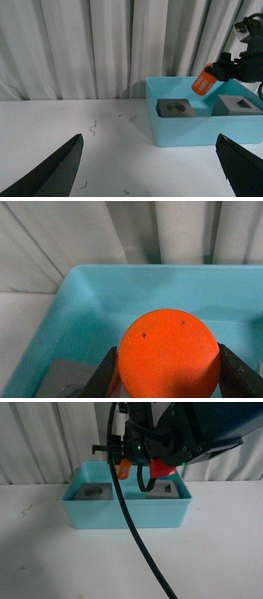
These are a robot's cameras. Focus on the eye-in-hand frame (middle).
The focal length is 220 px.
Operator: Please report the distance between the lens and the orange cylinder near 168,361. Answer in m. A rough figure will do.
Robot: 0.08 m.
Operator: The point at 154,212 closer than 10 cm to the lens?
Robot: No.
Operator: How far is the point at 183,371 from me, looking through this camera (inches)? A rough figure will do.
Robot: 3 in.
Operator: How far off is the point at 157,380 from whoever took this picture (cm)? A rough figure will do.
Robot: 8 cm.
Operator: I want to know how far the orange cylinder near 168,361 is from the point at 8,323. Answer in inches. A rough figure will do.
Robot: 15 in.
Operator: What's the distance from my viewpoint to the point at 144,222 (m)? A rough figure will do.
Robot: 0.25 m.
